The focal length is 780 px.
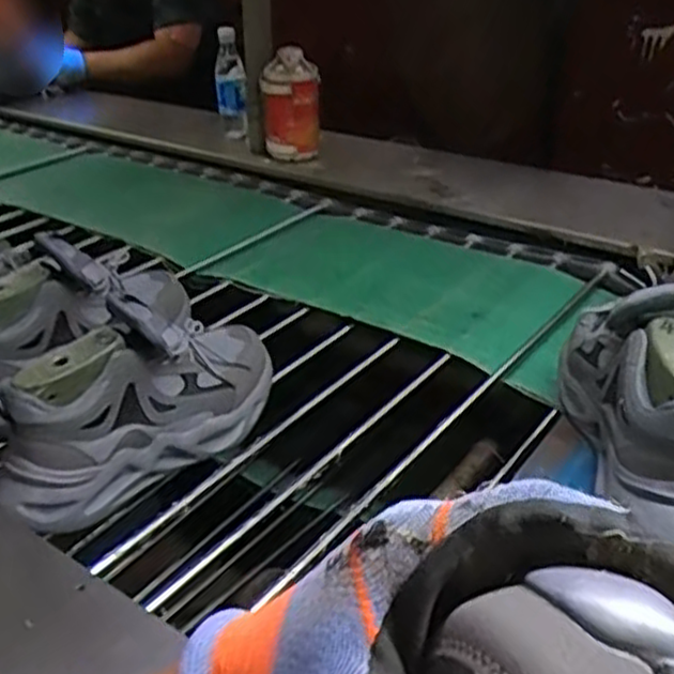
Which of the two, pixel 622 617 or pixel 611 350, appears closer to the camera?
pixel 622 617

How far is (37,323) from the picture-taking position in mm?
805

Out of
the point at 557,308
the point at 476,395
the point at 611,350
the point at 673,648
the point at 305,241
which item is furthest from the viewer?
the point at 305,241

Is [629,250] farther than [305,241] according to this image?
No

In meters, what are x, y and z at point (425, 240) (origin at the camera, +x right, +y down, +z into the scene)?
(0.138, -0.152, 1.228)

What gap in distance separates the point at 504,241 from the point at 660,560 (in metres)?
1.041

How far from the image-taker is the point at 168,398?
74.4 cm

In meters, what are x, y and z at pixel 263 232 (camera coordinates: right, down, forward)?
(-0.121, -0.172, 1.288)

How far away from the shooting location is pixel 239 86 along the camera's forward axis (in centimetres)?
148.8

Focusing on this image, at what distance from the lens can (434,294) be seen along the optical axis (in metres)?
1.064

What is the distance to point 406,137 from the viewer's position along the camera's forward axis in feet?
5.621

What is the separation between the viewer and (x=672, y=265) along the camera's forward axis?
1051mm

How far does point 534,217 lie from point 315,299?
0.390 metres

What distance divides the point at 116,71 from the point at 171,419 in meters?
1.420

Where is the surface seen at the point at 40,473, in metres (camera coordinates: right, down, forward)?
(-0.260, 0.119, 0.683)

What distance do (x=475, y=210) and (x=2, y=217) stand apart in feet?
2.579

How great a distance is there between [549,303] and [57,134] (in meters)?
1.201

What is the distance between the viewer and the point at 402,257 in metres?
1.178

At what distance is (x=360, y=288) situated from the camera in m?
1.089

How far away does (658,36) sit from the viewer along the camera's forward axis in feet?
7.432

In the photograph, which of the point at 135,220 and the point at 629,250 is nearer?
the point at 629,250

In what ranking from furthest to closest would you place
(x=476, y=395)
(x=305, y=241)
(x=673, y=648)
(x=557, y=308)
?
(x=305, y=241)
(x=557, y=308)
(x=476, y=395)
(x=673, y=648)

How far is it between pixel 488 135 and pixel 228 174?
23.28 inches
